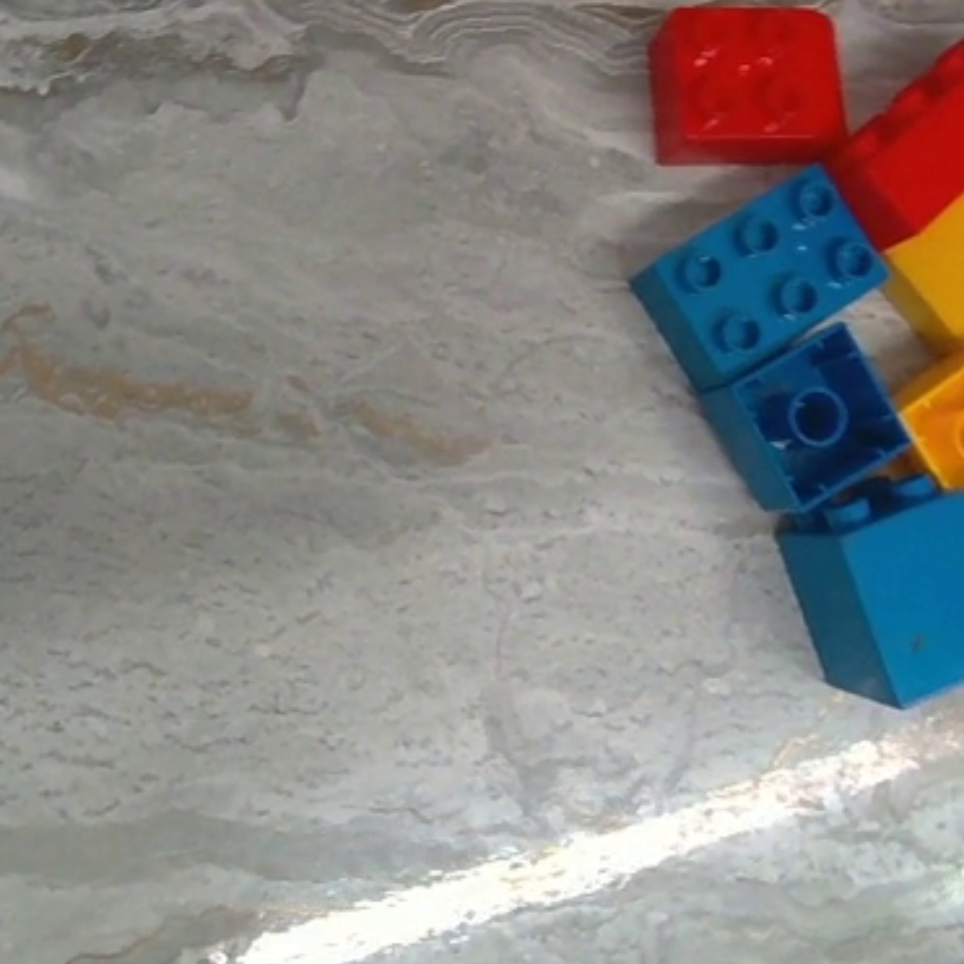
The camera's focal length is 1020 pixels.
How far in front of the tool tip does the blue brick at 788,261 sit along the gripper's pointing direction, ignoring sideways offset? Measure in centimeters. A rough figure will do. About 15 cm along the axis.
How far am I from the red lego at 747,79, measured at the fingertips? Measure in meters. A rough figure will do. The gap is 0.19 m.
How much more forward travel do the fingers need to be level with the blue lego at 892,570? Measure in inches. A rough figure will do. 4 in along the approach axis.
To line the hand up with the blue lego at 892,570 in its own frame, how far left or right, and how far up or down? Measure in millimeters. It's 88 mm right and 52 mm down.
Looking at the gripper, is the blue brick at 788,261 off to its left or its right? For the blue brick at 788,261, it's right.
